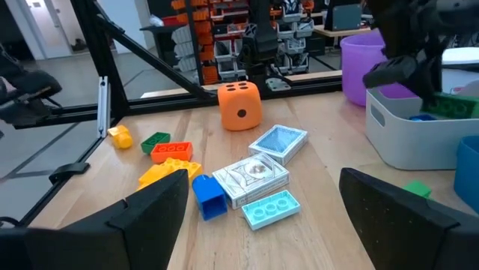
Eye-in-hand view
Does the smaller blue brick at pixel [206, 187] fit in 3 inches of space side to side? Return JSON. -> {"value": true}
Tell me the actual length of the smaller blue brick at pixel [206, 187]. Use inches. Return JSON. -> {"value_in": 2.2}
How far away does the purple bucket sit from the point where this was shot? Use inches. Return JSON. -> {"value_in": 18.1}
